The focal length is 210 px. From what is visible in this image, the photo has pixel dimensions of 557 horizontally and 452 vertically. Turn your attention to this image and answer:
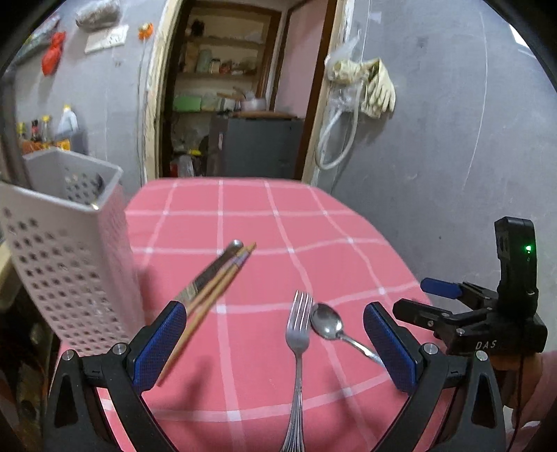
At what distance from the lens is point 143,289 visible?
0.699 feet

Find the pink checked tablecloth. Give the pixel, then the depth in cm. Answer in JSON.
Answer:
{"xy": [265, 222], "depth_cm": 37.3}

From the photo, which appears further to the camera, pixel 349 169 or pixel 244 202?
pixel 349 169

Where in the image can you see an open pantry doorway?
(236, 87)

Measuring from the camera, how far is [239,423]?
0.112m

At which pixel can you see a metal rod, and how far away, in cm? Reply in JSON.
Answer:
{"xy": [216, 266], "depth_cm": 26.5}

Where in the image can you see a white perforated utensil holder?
(70,257)

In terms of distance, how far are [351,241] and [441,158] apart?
492 millimetres

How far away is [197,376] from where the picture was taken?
0.141m

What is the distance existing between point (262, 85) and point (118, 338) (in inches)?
83.21

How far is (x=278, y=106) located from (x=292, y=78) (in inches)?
12.32

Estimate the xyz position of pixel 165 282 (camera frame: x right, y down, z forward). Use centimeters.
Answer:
(-13.1, 4.8, 22.9)

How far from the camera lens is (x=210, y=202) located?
1.295ft

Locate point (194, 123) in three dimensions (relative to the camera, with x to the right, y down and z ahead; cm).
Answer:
(-74.9, -109.6, 166.7)

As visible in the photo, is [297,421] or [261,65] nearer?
[297,421]

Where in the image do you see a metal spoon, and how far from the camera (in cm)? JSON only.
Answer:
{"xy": [327, 325], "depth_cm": 20.5}

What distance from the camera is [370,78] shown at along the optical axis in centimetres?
57.8

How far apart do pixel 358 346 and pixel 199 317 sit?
16.5 cm

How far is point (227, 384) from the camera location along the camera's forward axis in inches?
5.53

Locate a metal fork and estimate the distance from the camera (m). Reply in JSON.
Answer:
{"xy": [297, 344], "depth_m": 0.187}

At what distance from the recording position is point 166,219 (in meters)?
0.334

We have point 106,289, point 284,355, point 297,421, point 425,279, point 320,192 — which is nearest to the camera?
point 106,289

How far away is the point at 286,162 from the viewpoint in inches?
50.72
